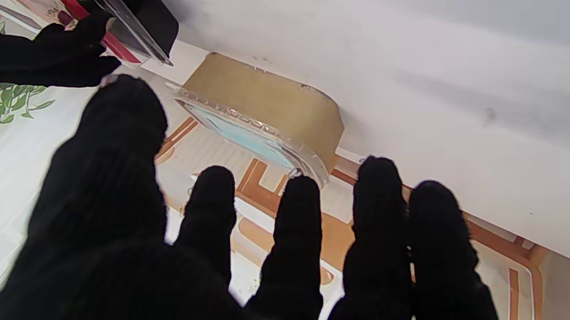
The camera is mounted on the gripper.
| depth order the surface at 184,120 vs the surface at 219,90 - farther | surface at 184,120 |
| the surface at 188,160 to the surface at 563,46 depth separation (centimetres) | 46.0 |
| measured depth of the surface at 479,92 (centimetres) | 21.6 |
